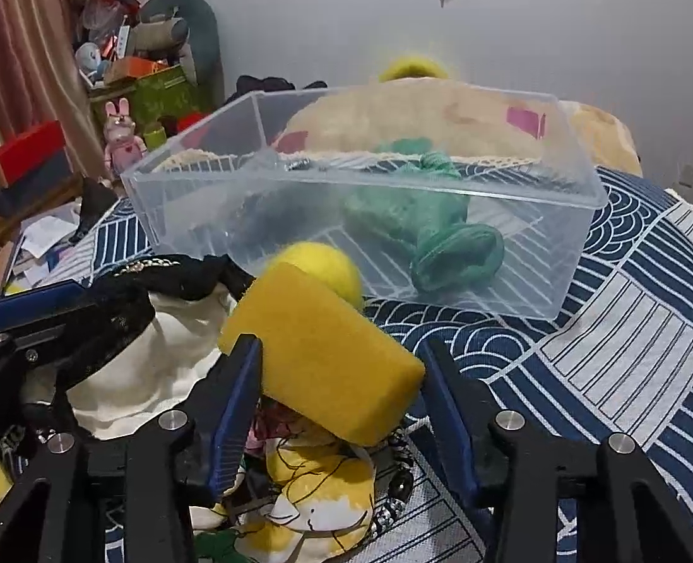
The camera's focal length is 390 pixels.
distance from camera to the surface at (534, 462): 0.064 metres
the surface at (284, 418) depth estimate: 0.131 metres
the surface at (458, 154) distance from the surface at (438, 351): 0.258 metres
